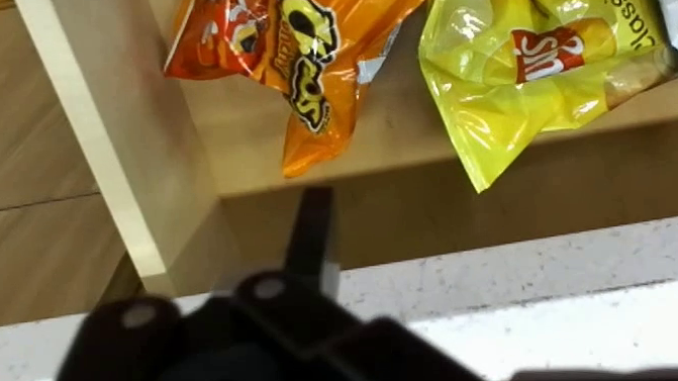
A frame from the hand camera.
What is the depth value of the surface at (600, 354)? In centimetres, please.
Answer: 26.7 cm
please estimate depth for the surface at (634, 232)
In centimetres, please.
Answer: 27.3 cm
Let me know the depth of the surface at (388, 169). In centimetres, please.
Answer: 40.8 cm
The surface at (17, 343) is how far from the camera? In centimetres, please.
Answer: 31.4 cm
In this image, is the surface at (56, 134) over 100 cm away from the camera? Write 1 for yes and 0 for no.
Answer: 0
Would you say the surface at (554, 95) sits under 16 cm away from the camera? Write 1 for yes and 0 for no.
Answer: 0
